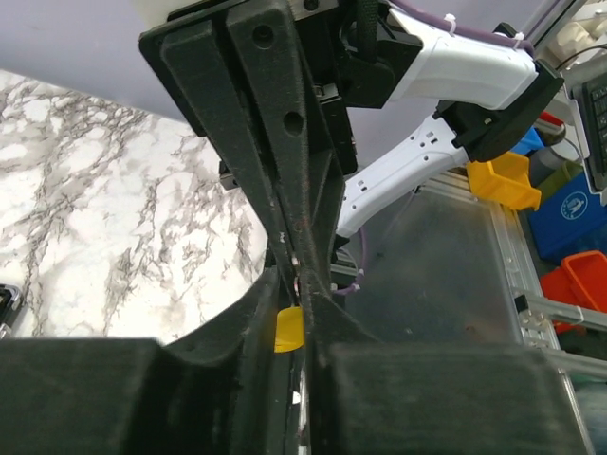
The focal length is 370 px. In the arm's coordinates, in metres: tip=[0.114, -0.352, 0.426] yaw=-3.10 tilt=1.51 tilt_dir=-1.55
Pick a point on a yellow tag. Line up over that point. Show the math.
Yellow tag: at (289, 319)
Where the gripper would land: (197, 429)
Error right in the image ≈ 0.007 m
Error up in the image ≈ -0.008 m, ignoring height (the point only appears above the landing spot because of the viewpoint)
Image right, in the arm's axes = (cos(yaw), sin(yaw)) = (cos(-3.10), sin(-3.10)) = (-0.999, -0.042)
Image up, in the arm's axes = (-sin(yaw), cos(yaw)) = (0.042, -0.999)
Move = error right · image right + error up · image up = 0.007 · (-0.999, -0.042) + (-0.008) · (0.042, -0.999) = (-0.007, 0.008) m
Target = tip + move = (0.114, -0.352) + (-0.007, 0.008) = (0.107, -0.344) m
Distance to move = √((-0.007)² + 0.008²) = 0.011 m
Lined up to begin with (within 0.02 m)? 0.011 < 0.02, so yes
